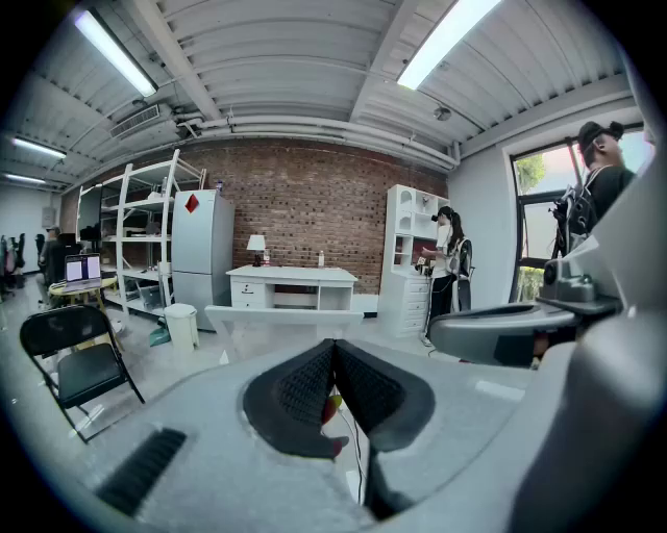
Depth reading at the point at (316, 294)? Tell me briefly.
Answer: Looks like 1.90 metres.
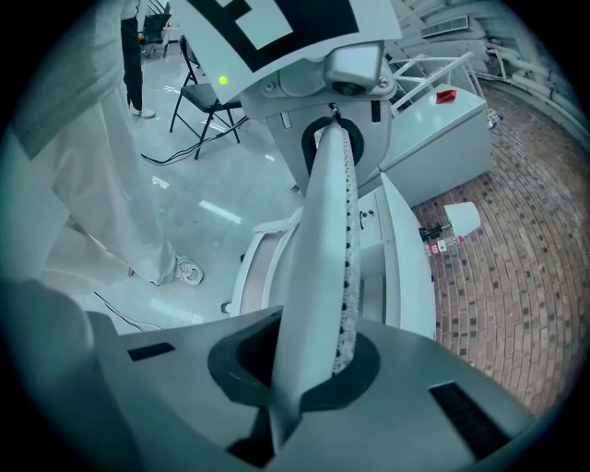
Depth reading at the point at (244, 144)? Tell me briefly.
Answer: Looks like 1.10 metres.
